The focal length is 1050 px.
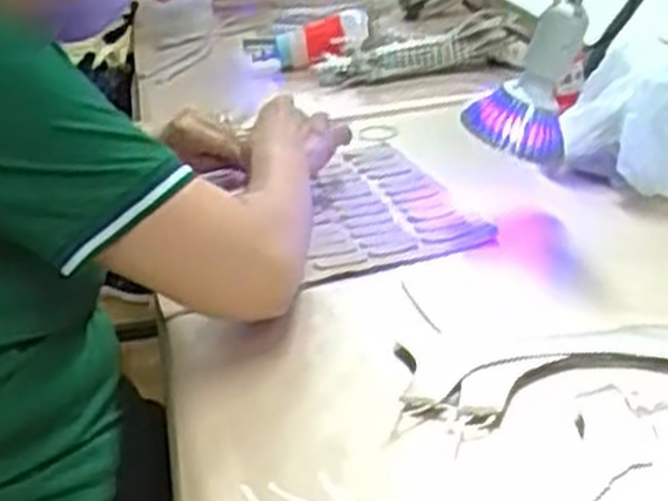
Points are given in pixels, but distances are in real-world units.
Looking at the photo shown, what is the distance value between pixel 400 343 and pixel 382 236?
0.162m

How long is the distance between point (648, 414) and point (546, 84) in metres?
0.306

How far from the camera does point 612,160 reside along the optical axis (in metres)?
0.900

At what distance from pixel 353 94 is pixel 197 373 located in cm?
53.7

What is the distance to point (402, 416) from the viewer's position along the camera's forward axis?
0.622 meters

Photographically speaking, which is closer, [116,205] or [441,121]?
[116,205]

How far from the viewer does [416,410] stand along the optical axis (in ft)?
2.050

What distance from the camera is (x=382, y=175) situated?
95.1 centimetres

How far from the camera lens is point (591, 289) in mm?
744

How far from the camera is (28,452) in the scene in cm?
75.0

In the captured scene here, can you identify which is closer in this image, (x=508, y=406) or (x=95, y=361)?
(x=508, y=406)

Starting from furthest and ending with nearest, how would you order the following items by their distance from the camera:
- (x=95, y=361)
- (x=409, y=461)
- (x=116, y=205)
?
(x=95, y=361) → (x=116, y=205) → (x=409, y=461)

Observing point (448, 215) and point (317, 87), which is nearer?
point (448, 215)

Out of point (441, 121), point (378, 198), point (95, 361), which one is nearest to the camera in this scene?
point (95, 361)

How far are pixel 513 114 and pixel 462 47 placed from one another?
15.82 inches

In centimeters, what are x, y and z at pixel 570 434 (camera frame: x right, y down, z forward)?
(13.0, 10.1, 57.7)

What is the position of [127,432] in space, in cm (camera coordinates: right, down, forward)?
(-16.2, 14.3, 82.3)

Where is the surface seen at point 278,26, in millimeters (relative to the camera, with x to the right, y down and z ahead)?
(-73, -297, 1399)

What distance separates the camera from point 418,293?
762 millimetres

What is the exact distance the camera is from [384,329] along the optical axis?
718 mm

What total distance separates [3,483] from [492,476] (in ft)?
1.207

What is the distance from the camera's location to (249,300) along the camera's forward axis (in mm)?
722

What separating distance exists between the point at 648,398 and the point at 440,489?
142 millimetres
